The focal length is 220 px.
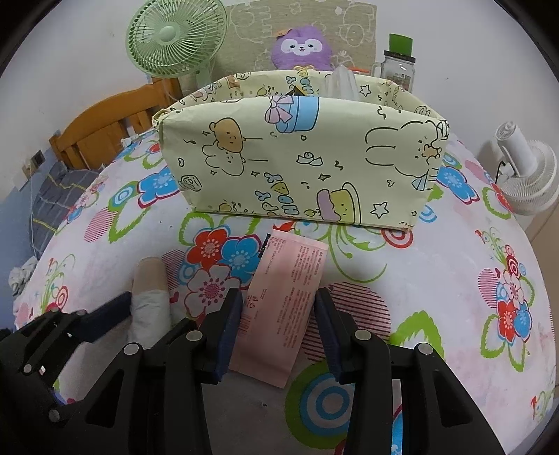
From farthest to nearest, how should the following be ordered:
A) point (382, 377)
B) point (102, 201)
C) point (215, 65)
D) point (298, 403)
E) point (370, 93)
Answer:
point (215, 65)
point (102, 201)
point (370, 93)
point (298, 403)
point (382, 377)

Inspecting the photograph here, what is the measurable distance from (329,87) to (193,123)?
0.115 metres

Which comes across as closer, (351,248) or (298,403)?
(298,403)

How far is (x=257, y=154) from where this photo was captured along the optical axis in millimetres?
122

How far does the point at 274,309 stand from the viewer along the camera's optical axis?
114 millimetres

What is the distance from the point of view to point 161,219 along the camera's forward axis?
192 mm

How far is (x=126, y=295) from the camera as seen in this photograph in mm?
128

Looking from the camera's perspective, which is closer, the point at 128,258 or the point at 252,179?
the point at 252,179

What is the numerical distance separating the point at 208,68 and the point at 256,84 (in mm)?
293

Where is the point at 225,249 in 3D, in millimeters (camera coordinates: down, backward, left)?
(8, -162, 40)

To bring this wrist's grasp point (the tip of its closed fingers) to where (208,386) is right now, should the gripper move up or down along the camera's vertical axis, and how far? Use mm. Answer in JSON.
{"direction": "down", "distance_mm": 50}

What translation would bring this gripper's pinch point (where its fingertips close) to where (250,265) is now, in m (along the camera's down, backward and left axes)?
(-0.018, -0.022, 0.021)

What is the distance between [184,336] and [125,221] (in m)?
0.192

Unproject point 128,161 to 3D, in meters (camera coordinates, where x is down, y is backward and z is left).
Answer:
(-0.139, -0.298, 0.268)

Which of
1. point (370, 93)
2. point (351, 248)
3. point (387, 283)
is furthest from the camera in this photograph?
point (370, 93)

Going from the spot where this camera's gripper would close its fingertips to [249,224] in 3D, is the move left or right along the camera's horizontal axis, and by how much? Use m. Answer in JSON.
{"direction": "left", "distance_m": 0.024}

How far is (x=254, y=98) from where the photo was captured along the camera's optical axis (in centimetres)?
9.9

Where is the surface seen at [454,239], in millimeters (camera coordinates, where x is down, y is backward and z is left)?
(0, -147, -160)

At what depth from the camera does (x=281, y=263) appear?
0.128 metres

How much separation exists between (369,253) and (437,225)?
82mm

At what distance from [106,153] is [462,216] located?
1.113m

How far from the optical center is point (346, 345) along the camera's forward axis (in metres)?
0.071

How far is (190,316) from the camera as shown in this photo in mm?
130

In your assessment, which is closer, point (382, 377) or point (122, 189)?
point (382, 377)

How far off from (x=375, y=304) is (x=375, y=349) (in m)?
0.064

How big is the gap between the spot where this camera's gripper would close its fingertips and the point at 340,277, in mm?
44

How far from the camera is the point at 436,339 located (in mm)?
101
